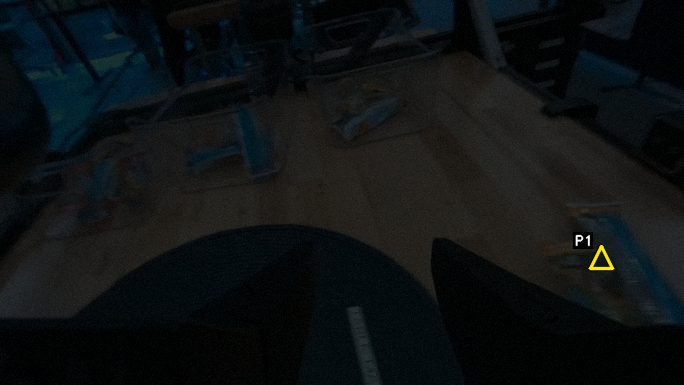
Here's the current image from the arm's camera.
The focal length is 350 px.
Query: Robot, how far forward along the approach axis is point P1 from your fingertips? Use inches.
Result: 5.1
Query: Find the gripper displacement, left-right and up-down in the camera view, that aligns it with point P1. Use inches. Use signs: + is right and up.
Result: [+7.1, -2.9]
